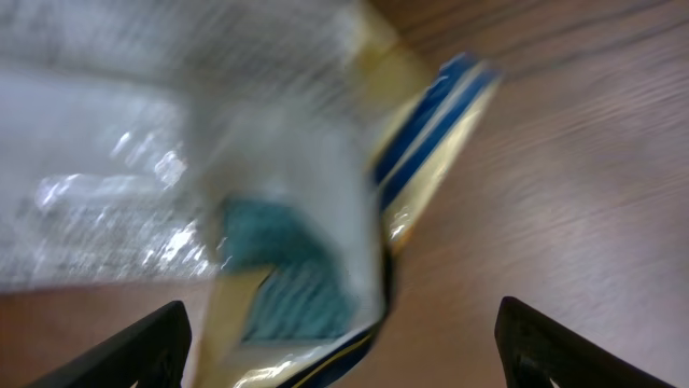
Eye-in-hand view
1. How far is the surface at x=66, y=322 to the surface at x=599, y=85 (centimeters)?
The Euclidean distance from the surface at x=66, y=322 to the surface at x=599, y=85 measures 24.3 cm.
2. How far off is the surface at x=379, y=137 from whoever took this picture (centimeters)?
The distance from the camera to the surface at x=379, y=137 is 8.5 cm.
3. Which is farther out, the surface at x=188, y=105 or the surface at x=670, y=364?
From the camera's viewpoint, the farther of the surface at x=188, y=105 and the surface at x=670, y=364 is the surface at x=670, y=364.
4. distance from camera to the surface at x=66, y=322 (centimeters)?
The estimated depth of the surface at x=66, y=322 from the camera is 15.8 cm.
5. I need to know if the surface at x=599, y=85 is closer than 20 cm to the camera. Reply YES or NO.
YES
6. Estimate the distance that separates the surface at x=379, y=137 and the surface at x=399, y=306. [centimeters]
The actual distance between the surface at x=379, y=137 and the surface at x=399, y=306 is close to 11.0 cm.
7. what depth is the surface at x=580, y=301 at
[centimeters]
Measured from the camera, the surface at x=580, y=301 is 17.9 cm away.
